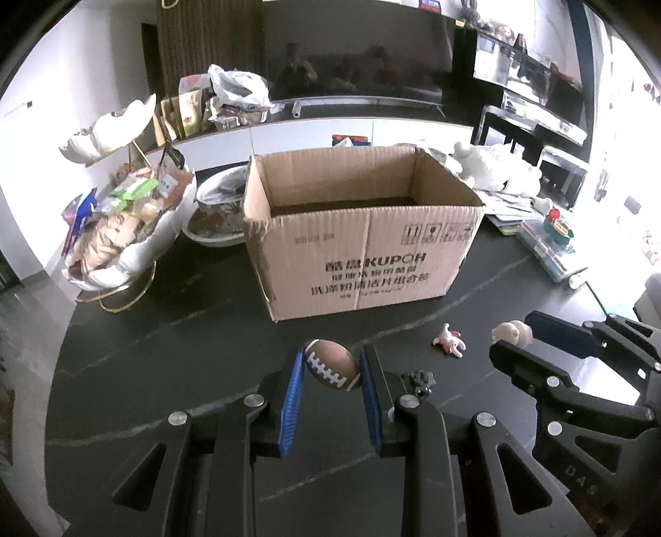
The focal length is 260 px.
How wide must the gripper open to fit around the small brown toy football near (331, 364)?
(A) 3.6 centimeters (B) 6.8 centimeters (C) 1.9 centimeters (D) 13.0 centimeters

(C)

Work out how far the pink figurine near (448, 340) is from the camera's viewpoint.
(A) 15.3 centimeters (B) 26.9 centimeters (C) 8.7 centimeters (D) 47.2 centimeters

(B)

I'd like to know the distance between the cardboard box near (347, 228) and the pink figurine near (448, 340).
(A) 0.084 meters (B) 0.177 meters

(B)

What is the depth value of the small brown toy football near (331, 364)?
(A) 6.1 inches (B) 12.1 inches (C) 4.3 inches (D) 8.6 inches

(C)

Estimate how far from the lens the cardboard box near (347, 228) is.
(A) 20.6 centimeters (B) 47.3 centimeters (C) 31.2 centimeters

(A)

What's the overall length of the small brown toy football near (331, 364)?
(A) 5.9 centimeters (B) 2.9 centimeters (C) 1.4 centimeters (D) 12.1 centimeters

(B)

